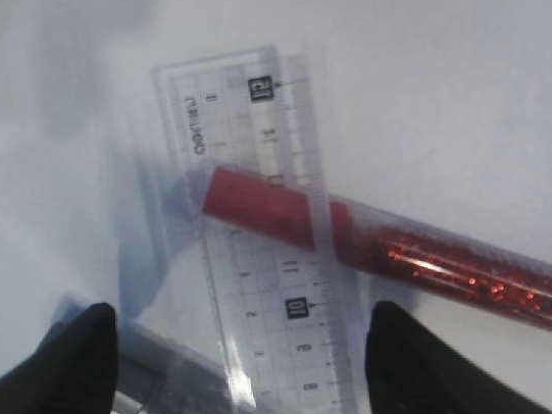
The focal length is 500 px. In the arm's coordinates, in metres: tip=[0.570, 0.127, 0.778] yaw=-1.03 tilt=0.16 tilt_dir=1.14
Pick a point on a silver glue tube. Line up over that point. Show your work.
Silver glue tube: pixel (182, 410)
Where the gripper would land: (243, 325)
Gap right in the picture ≈ -0.016 m
Gap up in the picture ≈ -0.022 m
Picture right, in the arm's axes = (cos(yaw), sin(yaw)) = (cos(-1.03), sin(-1.03)) = (0.515, -0.857)
Picture up, in the arm's axes = (-sin(yaw), cos(yaw)) = (0.857, 0.515)
Move = gap right · picture right + gap up · picture up = -0.016 · (0.515, -0.857) + (-0.022) · (0.857, 0.515) = (-0.027, 0.002) m
Target = tip + move = (0.570, 0.127) + (-0.027, 0.002) = (0.543, 0.129) m
Length of the move = √((-0.027)² + 0.002²) = 0.027 m
Lined up to begin with (within 0.02 m)? 0.027 ≥ 0.02, so no
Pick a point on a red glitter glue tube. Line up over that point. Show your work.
Red glitter glue tube: pixel (395, 253)
Where the gripper would land: (243, 325)
Gap right in the picture ≈ 0.035 m
Gap up in the picture ≈ 0.021 m
Picture right, in the arm's axes = (cos(yaw), sin(yaw)) = (cos(-1.03), sin(-1.03)) = (0.515, -0.857)
Picture up, in the arm's axes = (-sin(yaw), cos(yaw)) = (0.857, 0.515)
Move = gap right · picture right + gap up · picture up = 0.035 · (0.515, -0.857) + 0.021 · (0.857, 0.515) = (0.036, -0.019) m
Target = tip + move = (0.570, 0.127) + (0.036, -0.019) = (0.606, 0.108) m
Length of the move = √(0.036² + (-0.019)²) = 0.041 m
Lined up to begin with (within 0.02 m)? 0.041 ≥ 0.02, so no
